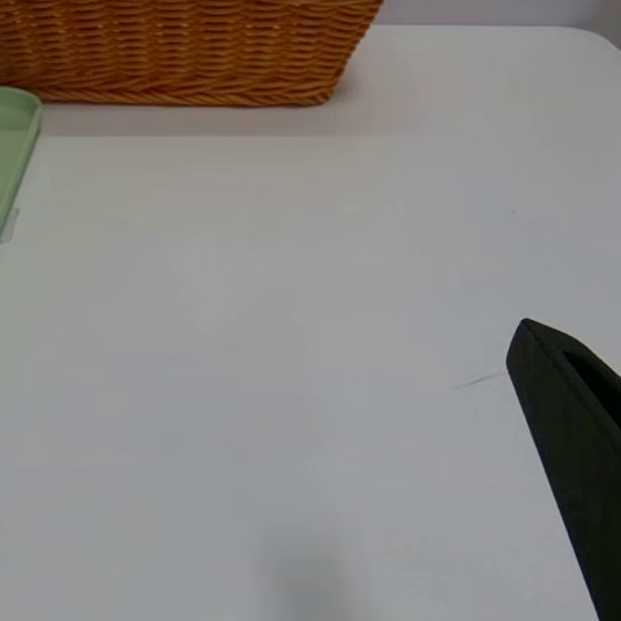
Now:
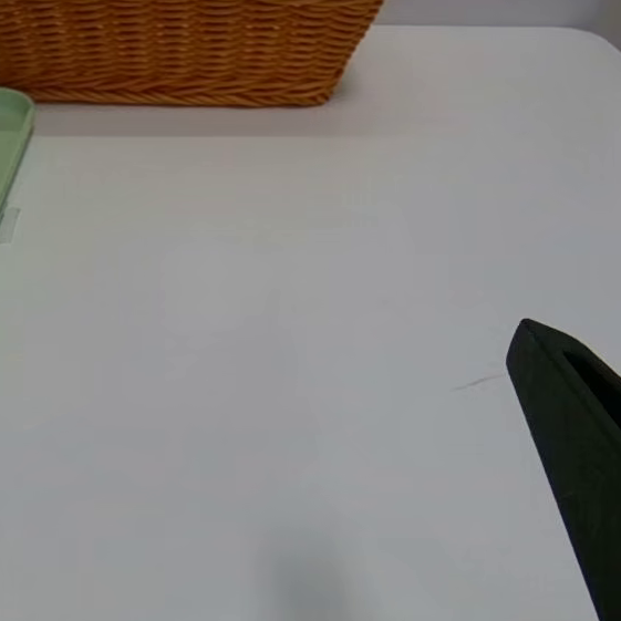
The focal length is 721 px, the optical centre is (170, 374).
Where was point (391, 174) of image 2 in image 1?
[393, 174]
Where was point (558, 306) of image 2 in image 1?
[559, 306]
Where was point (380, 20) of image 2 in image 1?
[380, 19]
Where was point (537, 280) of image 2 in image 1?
[537, 281]
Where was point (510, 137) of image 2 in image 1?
[511, 137]
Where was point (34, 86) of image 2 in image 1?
[35, 86]
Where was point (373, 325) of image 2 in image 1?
[376, 325]
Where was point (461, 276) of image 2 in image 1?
[462, 275]
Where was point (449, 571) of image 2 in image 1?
[453, 568]
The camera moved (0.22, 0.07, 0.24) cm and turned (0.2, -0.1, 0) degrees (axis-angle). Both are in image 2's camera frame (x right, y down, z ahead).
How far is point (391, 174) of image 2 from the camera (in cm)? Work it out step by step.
In image 1: (393, 174)
Lens distortion: small
Corrected for the turn = (393, 174) rotated by (-0.2, 0.1, 0) degrees = (394, 177)
Shift in x = 394 - 391 = 3 px, too small to triangulate
Estimated depth ~ 38.6 cm
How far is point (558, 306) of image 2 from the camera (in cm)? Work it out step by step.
In image 1: (559, 306)
Lens distortion: small
Corrected for the turn = (559, 306) rotated by (-0.2, 0.1, 0) degrees = (561, 308)
Shift in x = 561 - 558 = 3 px, too small to triangulate
Estimated depth ~ 30.1 cm
